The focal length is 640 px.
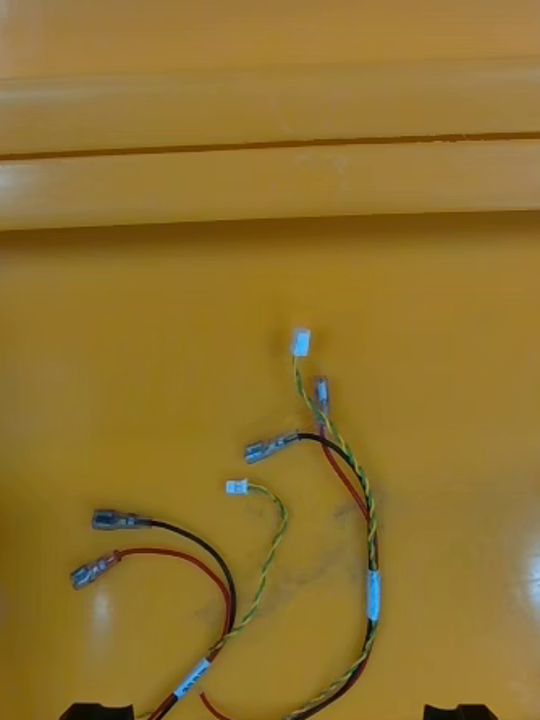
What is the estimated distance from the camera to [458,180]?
0.14 m

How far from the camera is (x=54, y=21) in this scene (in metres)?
0.20

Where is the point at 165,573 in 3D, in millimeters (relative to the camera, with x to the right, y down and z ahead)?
(-42, 86, 250)

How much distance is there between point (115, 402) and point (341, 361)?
82 mm

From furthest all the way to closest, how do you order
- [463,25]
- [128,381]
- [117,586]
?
[117,586], [128,381], [463,25]

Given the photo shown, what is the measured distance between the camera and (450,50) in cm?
19.5

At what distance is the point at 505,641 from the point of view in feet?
0.85

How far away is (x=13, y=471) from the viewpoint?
238 mm

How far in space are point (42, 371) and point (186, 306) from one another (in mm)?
57

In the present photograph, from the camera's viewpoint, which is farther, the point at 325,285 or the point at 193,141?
the point at 325,285

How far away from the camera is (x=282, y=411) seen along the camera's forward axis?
22.9 cm

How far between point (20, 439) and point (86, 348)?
0.147 feet

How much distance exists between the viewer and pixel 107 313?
0.722ft

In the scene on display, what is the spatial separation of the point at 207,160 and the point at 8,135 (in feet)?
0.14

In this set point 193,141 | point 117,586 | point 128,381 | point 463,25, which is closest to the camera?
point 193,141

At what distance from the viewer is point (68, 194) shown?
148 millimetres

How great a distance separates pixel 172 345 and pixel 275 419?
4.5 centimetres

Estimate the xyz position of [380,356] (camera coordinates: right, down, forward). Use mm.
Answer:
(39, -1, 223)

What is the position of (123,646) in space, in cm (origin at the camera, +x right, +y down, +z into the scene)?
(-6.2, 12.1, 26.2)

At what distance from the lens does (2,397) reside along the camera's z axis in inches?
9.05

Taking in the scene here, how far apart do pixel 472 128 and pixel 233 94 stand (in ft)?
0.17

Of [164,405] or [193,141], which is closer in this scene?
[193,141]

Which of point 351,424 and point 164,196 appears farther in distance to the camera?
point 351,424
